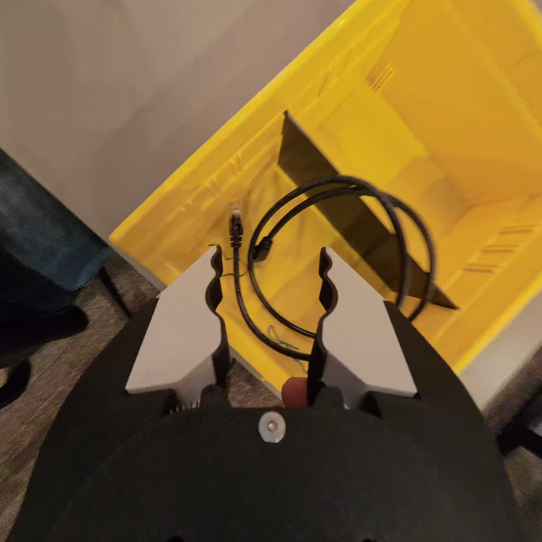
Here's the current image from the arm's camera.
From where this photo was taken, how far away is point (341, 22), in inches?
5.2 in
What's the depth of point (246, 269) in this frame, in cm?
23.1 cm
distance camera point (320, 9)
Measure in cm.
22.8 cm
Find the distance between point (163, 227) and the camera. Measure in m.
0.150 m
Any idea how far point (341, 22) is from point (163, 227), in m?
0.161 m
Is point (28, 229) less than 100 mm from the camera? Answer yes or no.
No
